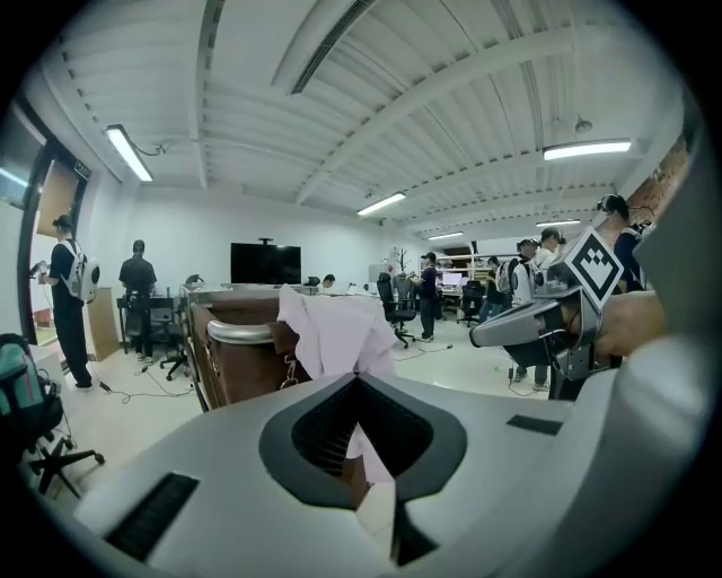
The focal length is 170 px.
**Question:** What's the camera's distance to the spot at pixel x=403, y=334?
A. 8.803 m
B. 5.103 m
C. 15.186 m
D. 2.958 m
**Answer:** D

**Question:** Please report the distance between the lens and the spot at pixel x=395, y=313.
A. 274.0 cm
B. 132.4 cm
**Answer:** A

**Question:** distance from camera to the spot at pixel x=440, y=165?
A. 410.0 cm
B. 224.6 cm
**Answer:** B

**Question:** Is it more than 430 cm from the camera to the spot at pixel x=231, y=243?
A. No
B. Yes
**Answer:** A

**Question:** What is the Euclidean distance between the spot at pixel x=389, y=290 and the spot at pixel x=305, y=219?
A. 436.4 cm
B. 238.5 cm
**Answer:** B

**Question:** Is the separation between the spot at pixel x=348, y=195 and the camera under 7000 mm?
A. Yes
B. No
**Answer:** A

